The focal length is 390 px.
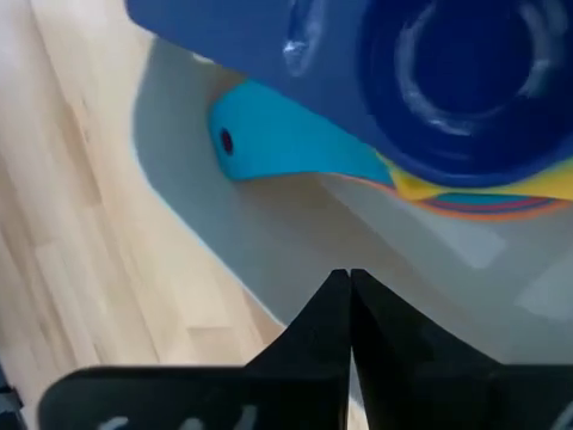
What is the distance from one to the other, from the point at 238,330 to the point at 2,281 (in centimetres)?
29.9

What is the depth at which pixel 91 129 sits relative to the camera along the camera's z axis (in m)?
0.289

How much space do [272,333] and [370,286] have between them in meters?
0.168

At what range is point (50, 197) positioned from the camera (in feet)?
1.102

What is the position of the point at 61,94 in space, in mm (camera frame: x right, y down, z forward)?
(-164, -88, 297)

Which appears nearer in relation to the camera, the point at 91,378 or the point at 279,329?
the point at 91,378

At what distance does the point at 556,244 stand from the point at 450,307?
55 millimetres

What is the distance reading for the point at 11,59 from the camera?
31.8 centimetres

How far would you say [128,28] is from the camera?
0.811 feet

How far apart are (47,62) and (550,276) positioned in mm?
348

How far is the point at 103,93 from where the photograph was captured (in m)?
0.273

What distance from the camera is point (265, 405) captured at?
0.036m

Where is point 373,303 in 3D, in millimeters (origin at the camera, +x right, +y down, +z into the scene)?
(18, 19, 81)

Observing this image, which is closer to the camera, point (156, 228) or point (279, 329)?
point (279, 329)

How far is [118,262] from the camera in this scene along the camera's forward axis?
0.310 m

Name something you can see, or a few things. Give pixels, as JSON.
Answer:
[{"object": "light blue handle", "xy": [271, 151]}]

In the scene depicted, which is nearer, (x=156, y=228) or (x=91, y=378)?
(x=91, y=378)

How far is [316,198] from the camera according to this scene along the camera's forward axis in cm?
20.3
